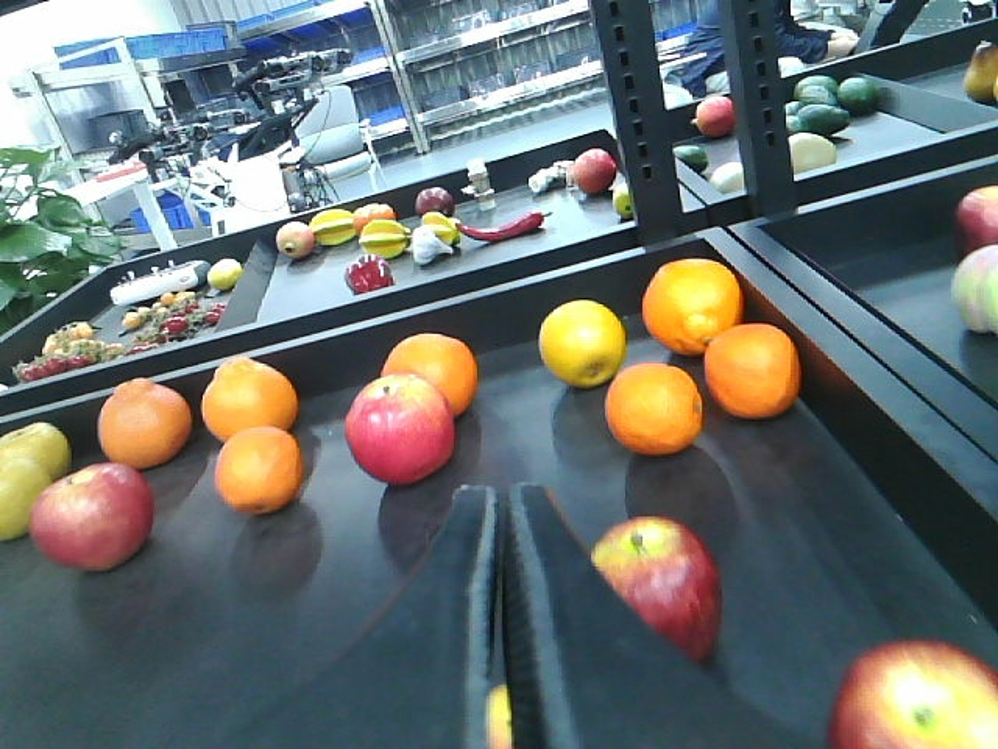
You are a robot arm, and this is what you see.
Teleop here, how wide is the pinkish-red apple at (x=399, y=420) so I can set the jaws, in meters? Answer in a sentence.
Measured across, the pinkish-red apple at (x=399, y=420) comes to 0.086 meters.
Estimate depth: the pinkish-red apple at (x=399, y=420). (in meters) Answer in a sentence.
The pinkish-red apple at (x=399, y=420) is at a depth of 0.601 meters.
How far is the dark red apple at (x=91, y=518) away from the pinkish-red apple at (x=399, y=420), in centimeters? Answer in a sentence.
Taking depth into account, the dark red apple at (x=91, y=518) and the pinkish-red apple at (x=399, y=420) are 25.7 centimeters apart.
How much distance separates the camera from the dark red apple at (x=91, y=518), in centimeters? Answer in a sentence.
Looking through the camera, the dark red apple at (x=91, y=518) is about 61.6 centimeters away.
